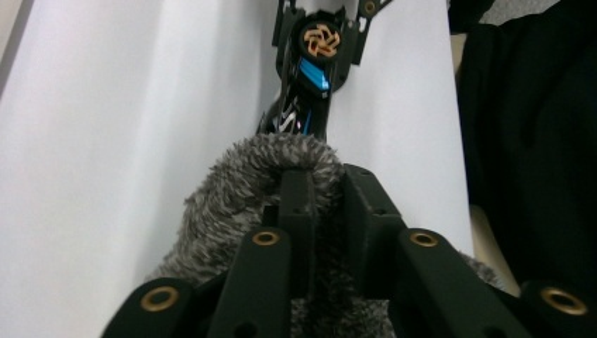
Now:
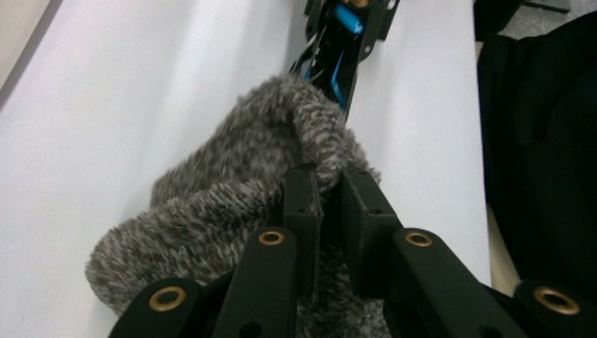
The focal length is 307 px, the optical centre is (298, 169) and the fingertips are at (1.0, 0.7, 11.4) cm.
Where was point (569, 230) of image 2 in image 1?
[560, 233]
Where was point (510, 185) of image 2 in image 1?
[499, 190]
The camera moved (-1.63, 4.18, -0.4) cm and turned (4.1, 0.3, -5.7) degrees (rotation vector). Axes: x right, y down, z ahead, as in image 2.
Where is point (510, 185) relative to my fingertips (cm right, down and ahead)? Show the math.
In image 1: (499, 190)
Lens distortion: small
Without the rotation = (499, 190) rotated by (-4.1, -0.3, 5.7) degrees = (494, 232)
Disparity in y = 232 - 185 = 47 px
Pixels from centre = 232 - 169 = 63 px
Depth = (focal length * move down - pixels from centre * move ahead) / disparity = (307 * 4.18 - 63 * (-0.4)) / 47 = (1283.26 - (-25.2)) / 47 = 1308.46 / 47 = 27.8 cm
Right of the camera ≈ 19.4 cm
Down from the camera ≈ 1.5 cm
Offset = (right, down, depth) - fingertips = (19.4, 1.5, 27.8) - (1.0, 0.7, 11.4) = (18.4, 0.8, 16.4) cm
Would closing now pinch that exact spot? no
